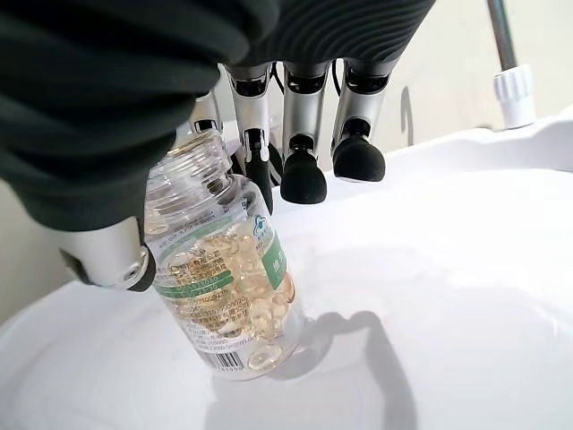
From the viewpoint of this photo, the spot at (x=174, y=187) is 0.077 m away.
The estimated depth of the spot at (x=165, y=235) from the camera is 0.079 m.
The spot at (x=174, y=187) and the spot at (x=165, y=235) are 0.014 m apart.
